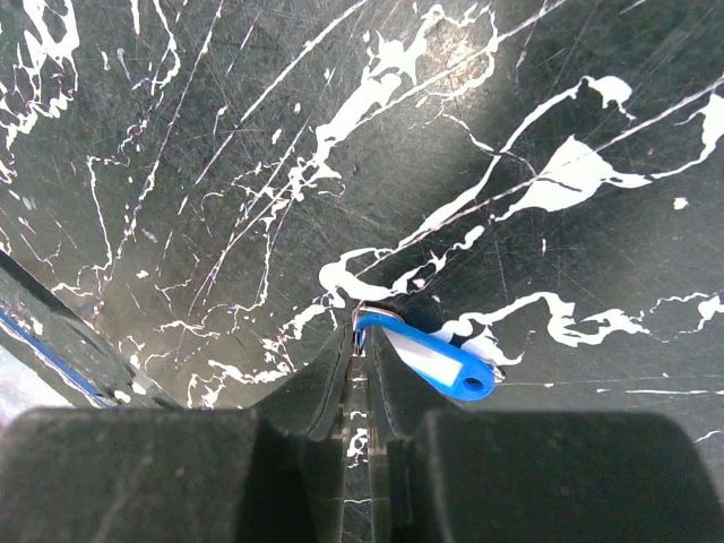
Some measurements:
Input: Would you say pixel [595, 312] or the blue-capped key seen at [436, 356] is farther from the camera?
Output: The blue-capped key seen at [436, 356] is deeper.
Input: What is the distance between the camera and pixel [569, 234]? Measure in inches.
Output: It's 4in away.
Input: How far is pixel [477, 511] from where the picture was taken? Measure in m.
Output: About 0.03m.
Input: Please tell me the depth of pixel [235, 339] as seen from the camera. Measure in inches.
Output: 8in or so.
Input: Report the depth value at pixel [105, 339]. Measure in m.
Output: Looks like 0.26m.
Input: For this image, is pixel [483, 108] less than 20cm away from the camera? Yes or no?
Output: Yes
